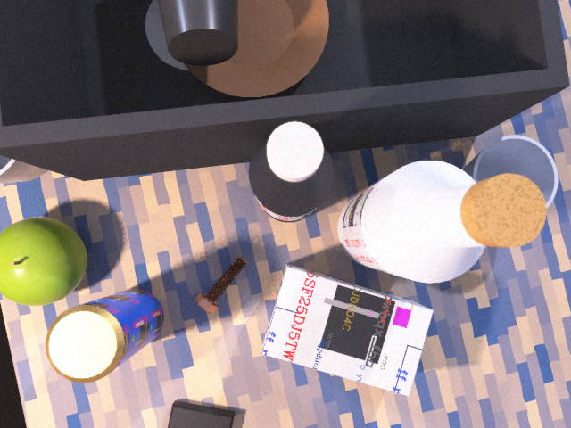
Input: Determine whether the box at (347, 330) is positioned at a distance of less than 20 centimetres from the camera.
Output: no
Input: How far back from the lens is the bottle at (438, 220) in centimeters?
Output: 25.8 centimetres
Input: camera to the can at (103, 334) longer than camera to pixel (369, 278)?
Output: no
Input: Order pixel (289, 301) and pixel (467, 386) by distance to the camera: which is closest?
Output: pixel (289, 301)
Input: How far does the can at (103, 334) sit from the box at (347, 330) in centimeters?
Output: 18.7 centimetres
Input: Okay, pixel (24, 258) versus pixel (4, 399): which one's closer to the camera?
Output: pixel (24, 258)
